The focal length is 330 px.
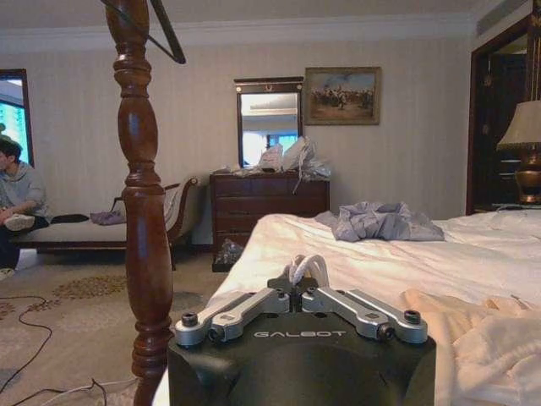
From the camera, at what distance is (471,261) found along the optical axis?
0.84 metres

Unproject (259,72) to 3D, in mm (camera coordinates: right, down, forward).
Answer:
(-142, -1400, 3459)

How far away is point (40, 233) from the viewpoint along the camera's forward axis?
9.756 feet

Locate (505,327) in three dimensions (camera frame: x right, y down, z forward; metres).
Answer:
(0.242, 0.125, 0.343)

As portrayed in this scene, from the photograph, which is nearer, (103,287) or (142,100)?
(142,100)

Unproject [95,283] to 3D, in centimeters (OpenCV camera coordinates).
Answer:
(-140.0, 60.6, 260.8)

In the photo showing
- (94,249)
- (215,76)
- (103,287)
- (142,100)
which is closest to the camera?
(142,100)

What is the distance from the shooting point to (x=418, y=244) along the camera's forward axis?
1083 mm

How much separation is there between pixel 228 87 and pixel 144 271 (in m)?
3.11

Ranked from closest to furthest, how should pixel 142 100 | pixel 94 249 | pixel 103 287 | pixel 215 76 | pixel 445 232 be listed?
1. pixel 142 100
2. pixel 445 232
3. pixel 103 287
4. pixel 94 249
5. pixel 215 76

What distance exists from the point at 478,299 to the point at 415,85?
3.31 m

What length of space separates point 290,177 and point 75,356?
212.0 centimetres

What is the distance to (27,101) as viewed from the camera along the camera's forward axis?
140.13 inches

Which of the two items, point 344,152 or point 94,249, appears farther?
point 344,152

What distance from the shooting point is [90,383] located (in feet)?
4.48

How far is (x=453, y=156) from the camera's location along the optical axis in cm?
345.9

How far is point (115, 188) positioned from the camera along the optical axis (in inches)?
142.20

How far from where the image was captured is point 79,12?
3.12m

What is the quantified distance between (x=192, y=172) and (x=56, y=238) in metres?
1.40

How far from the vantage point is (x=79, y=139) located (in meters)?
3.58

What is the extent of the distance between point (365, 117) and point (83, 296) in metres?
3.01

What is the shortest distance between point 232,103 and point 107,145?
4.653ft
